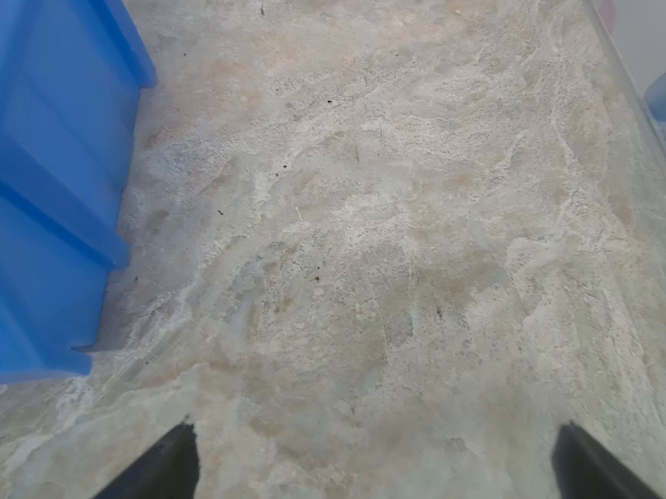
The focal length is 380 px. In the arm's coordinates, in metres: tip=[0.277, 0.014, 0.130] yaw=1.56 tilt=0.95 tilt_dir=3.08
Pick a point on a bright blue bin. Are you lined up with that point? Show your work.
Bright blue bin: pixel (11, 69)
Going straight down, the gripper lands at: (357, 441)
Error right in the image ≈ -0.143 m
Error up in the image ≈ 0.123 m
Image right, in the arm's axes = (cos(yaw), sin(yaw)) = (cos(1.56), sin(1.56)) = (0.011, 1.000)
Image up, in the arm's axes = (-sin(yaw), cos(yaw)) = (-1.000, 0.011)
Move = error right × image right + error up × image up = -0.143 × (0.011, 1.000) + 0.123 × (-1.000, 0.011) = (-0.125, -0.142) m
Target = tip + move = (0.277, 0.014) + (-0.125, -0.142) = (0.152, -0.128) m
Distance to move = √((-0.125)² + (-0.142)²) = 0.189 m
Lined up (within 0.02 m)? 0.189 ≥ 0.02, so no
